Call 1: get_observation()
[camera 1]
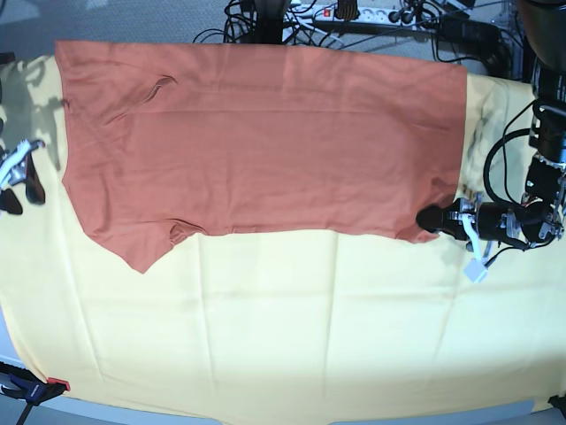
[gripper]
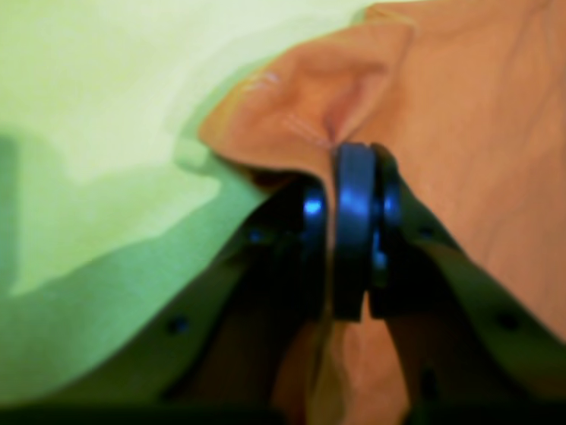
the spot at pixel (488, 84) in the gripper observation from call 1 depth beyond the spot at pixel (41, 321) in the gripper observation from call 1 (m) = 0.06
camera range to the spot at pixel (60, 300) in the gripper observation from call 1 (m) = 0.10
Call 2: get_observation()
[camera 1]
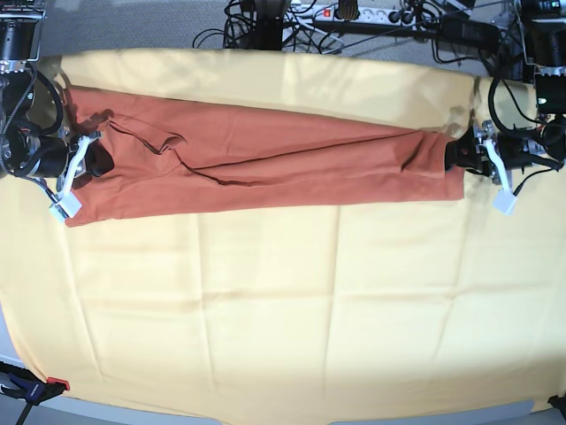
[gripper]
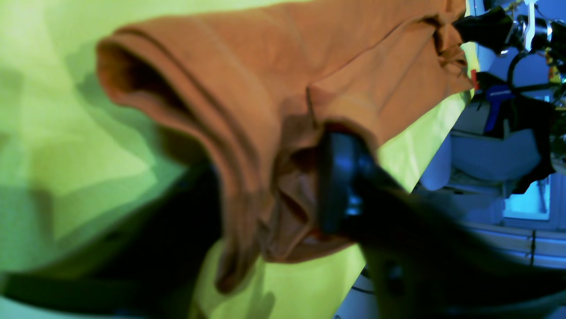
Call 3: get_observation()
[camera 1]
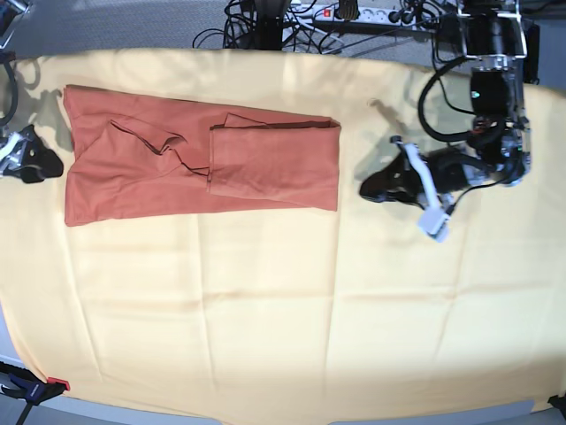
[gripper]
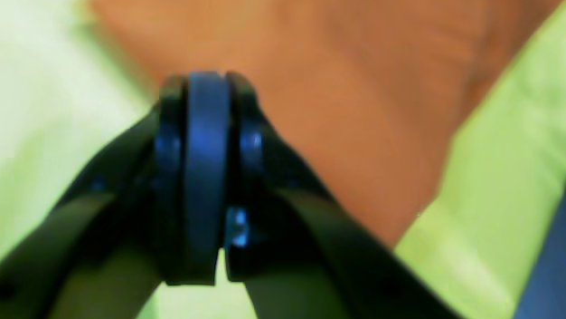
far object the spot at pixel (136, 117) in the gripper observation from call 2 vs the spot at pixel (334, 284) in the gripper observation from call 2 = spot at pixel (334, 284) in the gripper observation from call 2
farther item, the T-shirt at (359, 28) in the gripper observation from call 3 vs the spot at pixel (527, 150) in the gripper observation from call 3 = spot at pixel (527, 150) in the gripper observation from call 3
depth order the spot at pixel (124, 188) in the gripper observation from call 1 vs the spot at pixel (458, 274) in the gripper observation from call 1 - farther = spot at pixel (124, 188) in the gripper observation from call 1
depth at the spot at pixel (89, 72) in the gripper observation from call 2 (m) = 0.09
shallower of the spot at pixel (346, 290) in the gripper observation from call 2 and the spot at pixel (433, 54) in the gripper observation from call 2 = spot at pixel (346, 290) in the gripper observation from call 2
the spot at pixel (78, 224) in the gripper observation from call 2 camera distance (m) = 0.09
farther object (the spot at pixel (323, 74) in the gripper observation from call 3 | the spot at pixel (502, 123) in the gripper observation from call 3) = spot at pixel (502, 123) in the gripper observation from call 3
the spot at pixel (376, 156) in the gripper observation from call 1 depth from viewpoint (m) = 0.11
